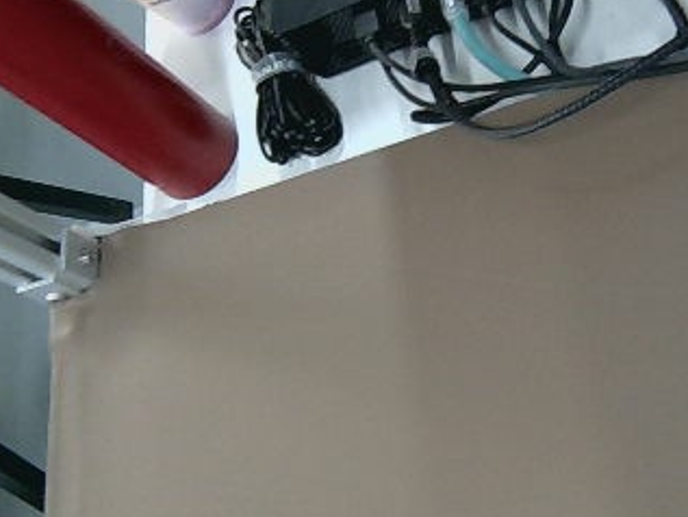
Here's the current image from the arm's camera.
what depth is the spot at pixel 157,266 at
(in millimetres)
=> about 606 millimetres
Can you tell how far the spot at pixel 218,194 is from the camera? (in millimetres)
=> about 636 millimetres
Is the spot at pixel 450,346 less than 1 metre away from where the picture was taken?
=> yes
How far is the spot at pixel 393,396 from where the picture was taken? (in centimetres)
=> about 48.0 centimetres
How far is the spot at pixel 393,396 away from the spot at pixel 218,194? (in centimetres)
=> about 21.2 centimetres
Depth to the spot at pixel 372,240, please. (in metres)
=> about 0.536 metres
